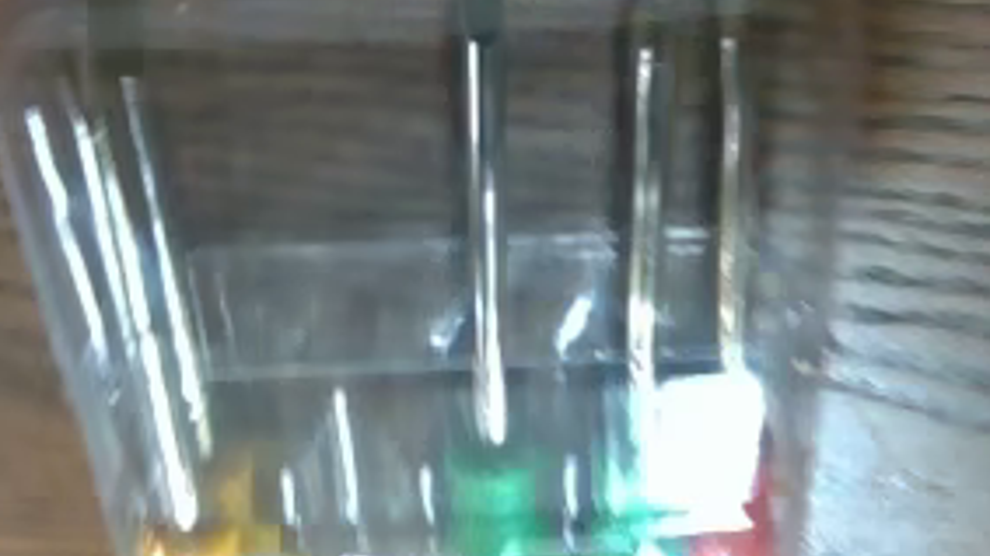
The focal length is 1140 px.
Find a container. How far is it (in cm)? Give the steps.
Location: (421, 159)
Edge pixels: (41, 288), (828, 282)
Apparent size = √((828 - 41)² + (288 - 282)²) = 787 px
True size ≈ 8.5 cm
Depth = focal length × true size / apparent size = 1140 × 8.5 / 787 = 12.3 cm
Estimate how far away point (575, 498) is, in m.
0.13
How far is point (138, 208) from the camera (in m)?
0.12
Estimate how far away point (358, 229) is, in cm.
11.9
